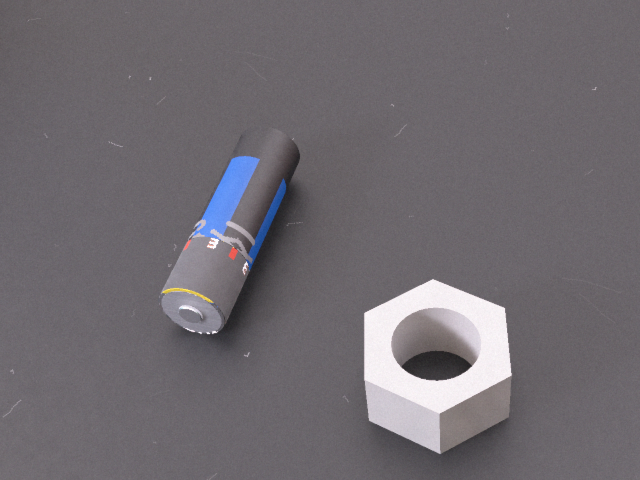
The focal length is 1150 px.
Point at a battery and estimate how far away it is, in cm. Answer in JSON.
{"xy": [230, 231], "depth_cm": 34.3}
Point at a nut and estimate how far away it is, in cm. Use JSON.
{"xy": [445, 330], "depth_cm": 32.4}
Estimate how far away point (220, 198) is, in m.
0.352
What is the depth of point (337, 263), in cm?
35.8
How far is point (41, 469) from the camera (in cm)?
31.8
